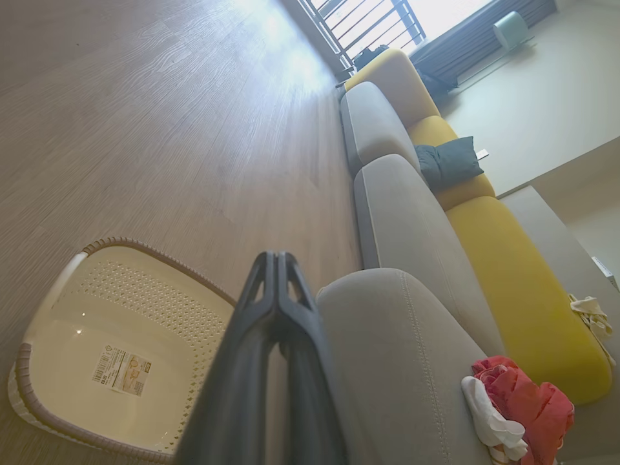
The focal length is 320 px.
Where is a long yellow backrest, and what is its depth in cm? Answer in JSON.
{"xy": [519, 285], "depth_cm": 138.9}
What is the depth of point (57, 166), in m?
0.552
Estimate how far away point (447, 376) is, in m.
0.538
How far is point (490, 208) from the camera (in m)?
1.749
